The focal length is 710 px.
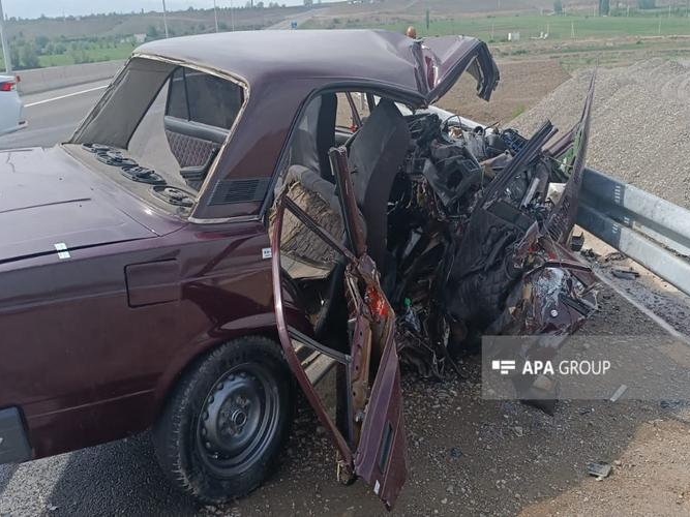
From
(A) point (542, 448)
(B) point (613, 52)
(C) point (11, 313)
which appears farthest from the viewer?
(B) point (613, 52)

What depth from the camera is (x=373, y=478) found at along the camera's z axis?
9.30ft

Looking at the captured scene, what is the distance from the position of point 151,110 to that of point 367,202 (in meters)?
1.62

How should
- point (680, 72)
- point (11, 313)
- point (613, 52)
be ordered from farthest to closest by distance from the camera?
point (613, 52) > point (680, 72) > point (11, 313)

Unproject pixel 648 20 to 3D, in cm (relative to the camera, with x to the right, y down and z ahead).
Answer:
(2724, -2143, 6329)

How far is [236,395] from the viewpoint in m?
3.21

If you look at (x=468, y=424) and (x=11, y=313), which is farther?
(x=468, y=424)

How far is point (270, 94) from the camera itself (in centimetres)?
322

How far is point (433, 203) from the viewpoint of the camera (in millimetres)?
4219

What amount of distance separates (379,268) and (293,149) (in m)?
0.94

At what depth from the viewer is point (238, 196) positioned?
3114mm

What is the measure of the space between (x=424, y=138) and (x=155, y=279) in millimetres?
2373

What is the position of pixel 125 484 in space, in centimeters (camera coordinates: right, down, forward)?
(-105, 109, 340)

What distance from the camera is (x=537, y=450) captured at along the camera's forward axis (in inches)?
145

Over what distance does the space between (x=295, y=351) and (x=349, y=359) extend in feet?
1.14

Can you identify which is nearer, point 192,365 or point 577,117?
point 192,365

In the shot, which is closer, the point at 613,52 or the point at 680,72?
the point at 680,72

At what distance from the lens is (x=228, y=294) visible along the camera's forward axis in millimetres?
3017

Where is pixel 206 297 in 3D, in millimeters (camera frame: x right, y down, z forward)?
(-579, 162, 2953)

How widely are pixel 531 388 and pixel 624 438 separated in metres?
0.55

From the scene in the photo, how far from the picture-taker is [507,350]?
162 inches

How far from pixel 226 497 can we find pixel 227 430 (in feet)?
1.02

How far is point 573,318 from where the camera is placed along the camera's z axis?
4112 mm
